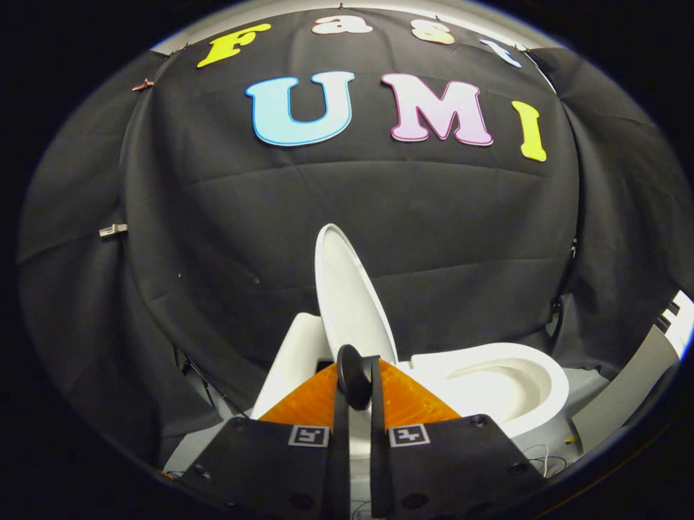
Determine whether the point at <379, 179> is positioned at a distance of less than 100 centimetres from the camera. Yes.
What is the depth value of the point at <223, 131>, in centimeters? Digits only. 53.7
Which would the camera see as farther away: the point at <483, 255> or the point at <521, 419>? point at <483, 255>
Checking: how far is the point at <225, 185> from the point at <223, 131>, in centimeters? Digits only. 20.2
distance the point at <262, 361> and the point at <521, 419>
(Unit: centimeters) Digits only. 88.8
